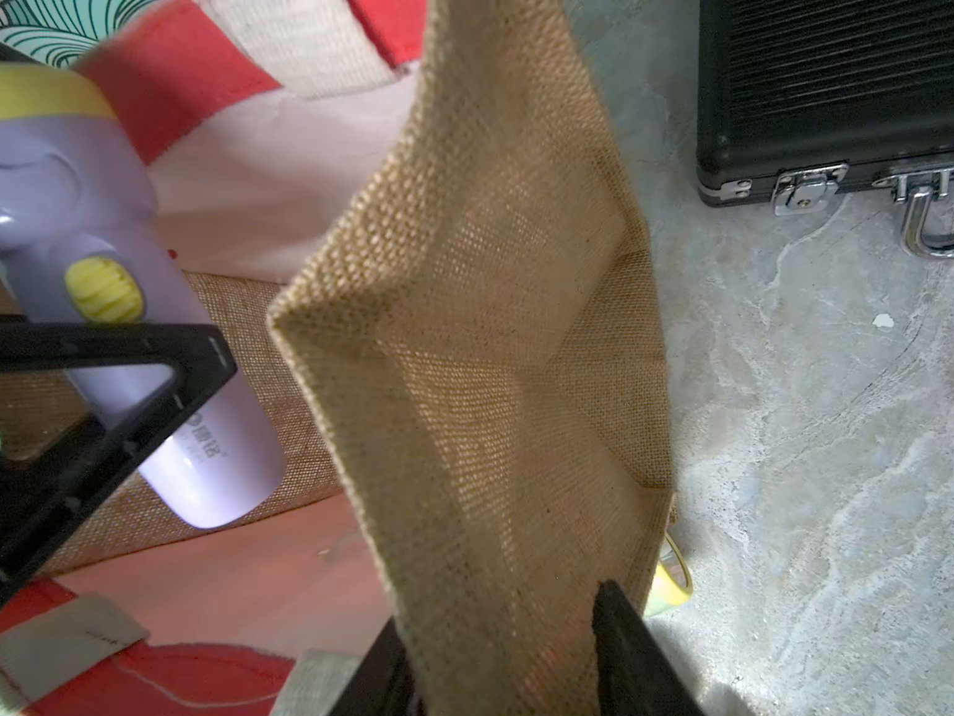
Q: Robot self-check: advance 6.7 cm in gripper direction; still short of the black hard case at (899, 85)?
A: yes
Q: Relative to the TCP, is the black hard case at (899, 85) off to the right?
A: yes
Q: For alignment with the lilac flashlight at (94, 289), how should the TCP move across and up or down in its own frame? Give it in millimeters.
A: It's 113 mm to the left and 55 mm up.
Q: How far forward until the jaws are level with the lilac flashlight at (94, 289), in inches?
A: Close to 1.9 in.
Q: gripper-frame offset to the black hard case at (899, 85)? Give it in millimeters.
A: In the end effector's own frame, reaching the black hard case at (899, 85) takes a move of 171 mm to the right, 110 mm up and 153 mm forward.
